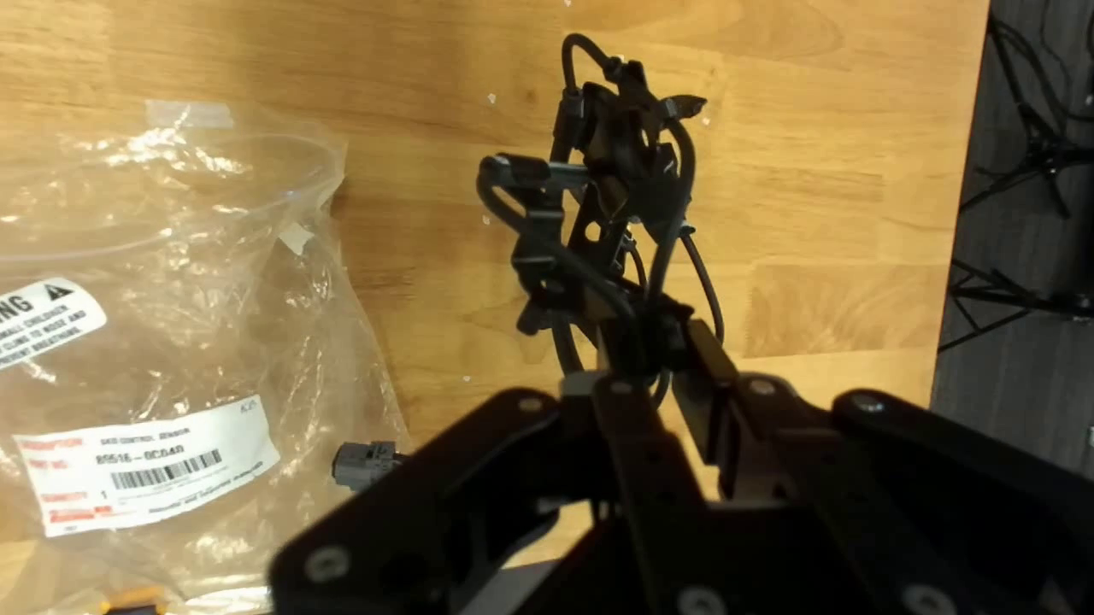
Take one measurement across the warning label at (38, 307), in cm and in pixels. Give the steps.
Physical size ≈ 2.6 cm
Endpoints: (29, 285), (55, 347)
Size in pixels = sqrt((55 - 29)^2 + (347 - 285)^2) = 67 px
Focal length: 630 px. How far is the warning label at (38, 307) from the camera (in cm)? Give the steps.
Distance from the camera = focal length * physical size / size in pixels = 630 * 2.6 / 67 = 24.4 cm
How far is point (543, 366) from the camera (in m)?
0.445
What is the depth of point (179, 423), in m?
0.279
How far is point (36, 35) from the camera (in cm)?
31.3
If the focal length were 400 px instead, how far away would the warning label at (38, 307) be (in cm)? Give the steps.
Distance from the camera = focal length * physical size / size in pixels = 400 * 2.6 / 67 = 15.5 cm
